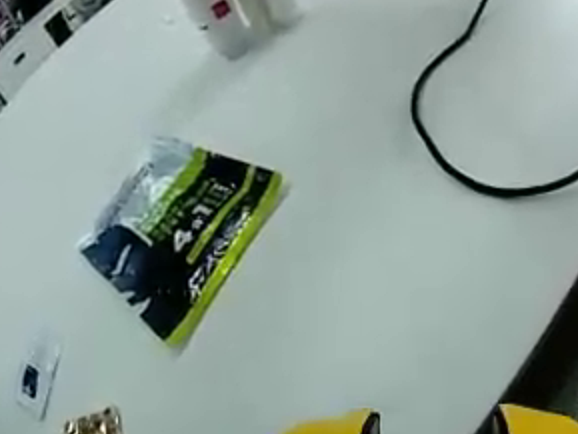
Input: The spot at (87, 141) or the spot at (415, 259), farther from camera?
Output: spot at (87, 141)
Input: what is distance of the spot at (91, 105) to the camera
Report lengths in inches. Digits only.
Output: 19.6
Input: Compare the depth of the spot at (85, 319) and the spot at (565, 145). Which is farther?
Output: spot at (85, 319)
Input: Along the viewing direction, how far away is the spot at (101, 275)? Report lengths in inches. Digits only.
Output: 11.3
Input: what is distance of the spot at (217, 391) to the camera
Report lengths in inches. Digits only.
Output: 7.7
